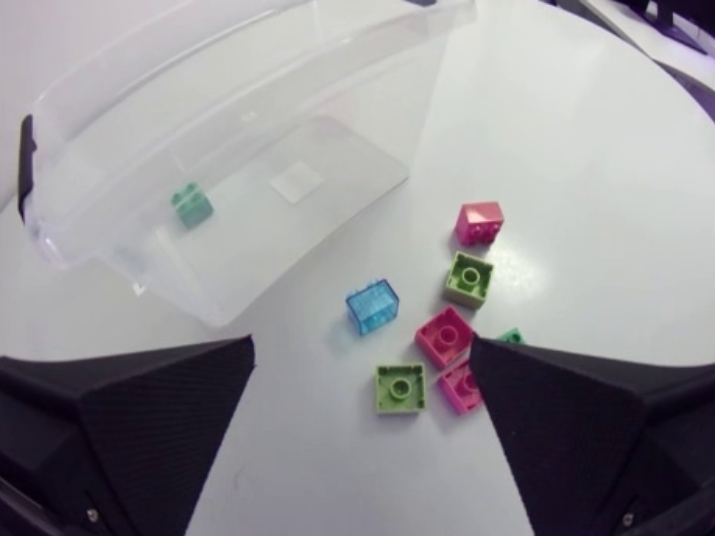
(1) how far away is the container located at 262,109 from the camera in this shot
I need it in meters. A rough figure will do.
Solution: 0.13 meters
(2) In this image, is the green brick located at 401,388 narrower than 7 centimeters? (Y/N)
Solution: Y
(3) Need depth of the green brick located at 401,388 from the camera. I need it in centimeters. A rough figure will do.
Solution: 22 centimeters
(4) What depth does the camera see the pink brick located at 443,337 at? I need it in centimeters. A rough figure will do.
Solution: 24 centimeters
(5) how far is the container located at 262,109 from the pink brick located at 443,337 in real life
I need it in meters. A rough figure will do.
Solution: 0.19 meters
